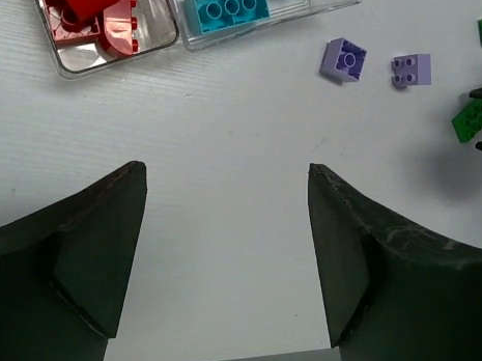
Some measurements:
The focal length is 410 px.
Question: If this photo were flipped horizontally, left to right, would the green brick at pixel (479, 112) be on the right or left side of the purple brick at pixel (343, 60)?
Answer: left

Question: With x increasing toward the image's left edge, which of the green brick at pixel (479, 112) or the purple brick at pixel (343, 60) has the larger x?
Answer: the purple brick

